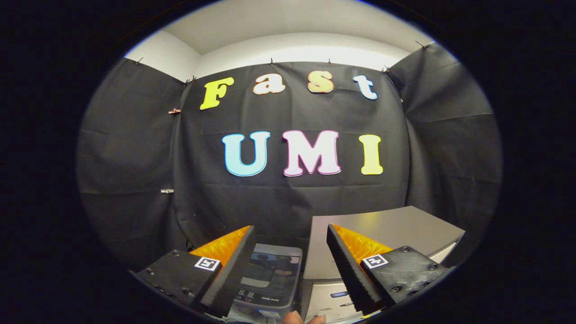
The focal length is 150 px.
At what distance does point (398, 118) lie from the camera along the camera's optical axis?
81.7 centimetres

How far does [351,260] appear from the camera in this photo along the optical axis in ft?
0.242

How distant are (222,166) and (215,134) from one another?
0.889 feet

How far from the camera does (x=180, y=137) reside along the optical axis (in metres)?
0.904

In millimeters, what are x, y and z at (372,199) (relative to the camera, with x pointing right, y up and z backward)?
(543, -240, -860)

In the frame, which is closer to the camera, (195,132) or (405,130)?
(405,130)

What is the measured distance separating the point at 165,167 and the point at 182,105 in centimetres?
64.0

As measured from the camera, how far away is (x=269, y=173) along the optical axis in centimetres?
89.5

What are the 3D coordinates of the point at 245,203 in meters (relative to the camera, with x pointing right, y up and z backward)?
(-0.297, -0.259, -0.885)

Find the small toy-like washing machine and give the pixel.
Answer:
[265, 299]

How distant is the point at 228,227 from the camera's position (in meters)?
0.878

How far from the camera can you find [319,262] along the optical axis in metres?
0.211

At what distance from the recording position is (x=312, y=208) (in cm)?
87.4

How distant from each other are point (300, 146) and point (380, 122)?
61.2 centimetres

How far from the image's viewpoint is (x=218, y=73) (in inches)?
36.80

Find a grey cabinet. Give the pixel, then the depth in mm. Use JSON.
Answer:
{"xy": [386, 230], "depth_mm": 284}

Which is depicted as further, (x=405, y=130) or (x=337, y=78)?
(x=337, y=78)

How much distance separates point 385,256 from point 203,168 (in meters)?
1.076
